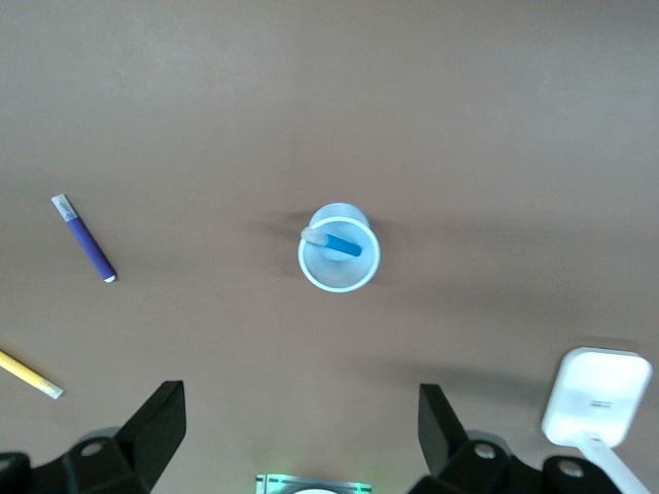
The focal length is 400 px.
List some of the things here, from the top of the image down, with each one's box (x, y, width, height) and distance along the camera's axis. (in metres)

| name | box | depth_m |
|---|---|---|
| blue marker | [51, 195, 65, 88] | 0.532 |
| light blue cup | [298, 203, 82, 89] | 0.514 |
| blue marker | [301, 227, 60, 30] | 0.446 |
| white plastic device | [542, 347, 110, 147] | 0.588 |
| yellow marker | [0, 351, 63, 48] | 0.609 |

